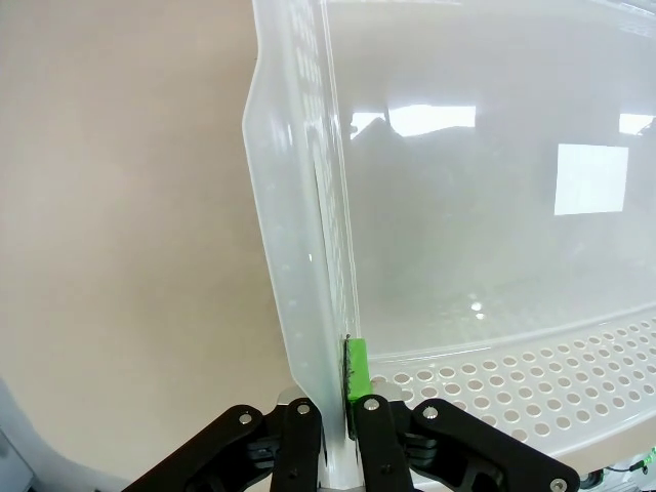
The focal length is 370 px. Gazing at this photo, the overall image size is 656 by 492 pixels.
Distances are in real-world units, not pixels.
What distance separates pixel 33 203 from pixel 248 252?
0.538 ft

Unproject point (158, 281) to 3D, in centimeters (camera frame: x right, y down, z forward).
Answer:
(-10.2, 1.8, 20.9)

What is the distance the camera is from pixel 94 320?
0.752ft

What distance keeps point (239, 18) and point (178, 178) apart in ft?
0.286

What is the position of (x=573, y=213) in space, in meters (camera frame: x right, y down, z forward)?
(0.130, -0.020, 0.166)

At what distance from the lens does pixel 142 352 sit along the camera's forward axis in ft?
0.768

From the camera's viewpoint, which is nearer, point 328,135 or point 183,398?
point 328,135

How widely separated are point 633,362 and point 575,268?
0.213 ft

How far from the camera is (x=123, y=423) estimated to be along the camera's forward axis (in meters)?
0.275

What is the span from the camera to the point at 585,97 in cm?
14.3

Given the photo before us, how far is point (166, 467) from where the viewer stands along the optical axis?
74 millimetres

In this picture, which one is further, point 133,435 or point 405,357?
point 133,435

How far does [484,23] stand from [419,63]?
38 millimetres

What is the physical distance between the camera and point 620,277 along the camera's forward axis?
180mm

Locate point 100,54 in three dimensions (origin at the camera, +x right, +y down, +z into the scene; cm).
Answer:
(-12.5, -10.8, 15.7)

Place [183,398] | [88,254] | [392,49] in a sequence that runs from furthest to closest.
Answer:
1. [183,398]
2. [88,254]
3. [392,49]

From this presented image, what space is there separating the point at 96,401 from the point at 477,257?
32.4 centimetres

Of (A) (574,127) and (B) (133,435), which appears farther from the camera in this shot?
(B) (133,435)

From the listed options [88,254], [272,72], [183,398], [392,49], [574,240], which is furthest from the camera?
[183,398]

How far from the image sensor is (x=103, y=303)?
0.728 feet

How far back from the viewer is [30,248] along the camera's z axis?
212 millimetres

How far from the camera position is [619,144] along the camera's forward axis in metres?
0.150

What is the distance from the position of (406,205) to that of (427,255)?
2.8 centimetres
